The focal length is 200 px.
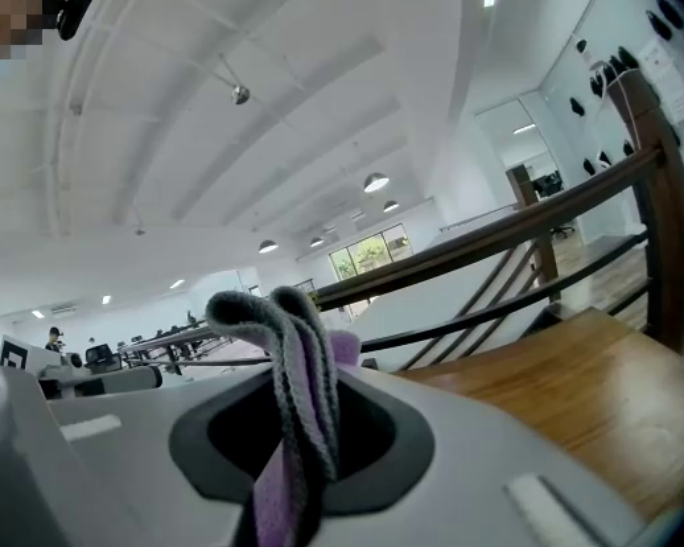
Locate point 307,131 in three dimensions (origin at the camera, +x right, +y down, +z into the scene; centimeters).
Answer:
(-61.7, -285.7, 347.7)

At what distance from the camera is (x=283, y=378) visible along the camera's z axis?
0.084 m

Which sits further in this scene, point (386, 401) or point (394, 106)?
point (394, 106)

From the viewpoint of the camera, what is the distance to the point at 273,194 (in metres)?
4.879

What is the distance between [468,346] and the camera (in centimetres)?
169.3

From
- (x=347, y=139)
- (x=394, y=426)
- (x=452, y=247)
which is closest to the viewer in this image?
(x=394, y=426)

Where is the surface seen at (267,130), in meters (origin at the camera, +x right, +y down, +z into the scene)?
(-1.297, -2.676, 3.059)

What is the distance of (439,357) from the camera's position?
1.753 m

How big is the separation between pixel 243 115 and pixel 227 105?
35.5 centimetres

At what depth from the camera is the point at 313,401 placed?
8.4cm

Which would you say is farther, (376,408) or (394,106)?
(394,106)

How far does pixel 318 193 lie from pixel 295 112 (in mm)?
2467

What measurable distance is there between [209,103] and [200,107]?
161 mm

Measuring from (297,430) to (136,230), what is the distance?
6035 millimetres

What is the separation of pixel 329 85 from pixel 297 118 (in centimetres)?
83.4

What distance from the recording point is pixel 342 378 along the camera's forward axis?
0.091 meters

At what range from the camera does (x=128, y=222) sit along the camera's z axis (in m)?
3.208

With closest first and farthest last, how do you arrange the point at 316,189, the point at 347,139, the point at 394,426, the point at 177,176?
the point at 394,426
the point at 177,176
the point at 347,139
the point at 316,189

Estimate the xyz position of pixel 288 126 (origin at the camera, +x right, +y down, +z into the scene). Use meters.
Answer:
(-0.919, -2.788, 3.169)

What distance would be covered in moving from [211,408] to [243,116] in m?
4.065

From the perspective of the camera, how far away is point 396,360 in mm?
1956

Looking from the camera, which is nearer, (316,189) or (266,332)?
(266,332)

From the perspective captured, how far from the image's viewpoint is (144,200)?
9.820ft
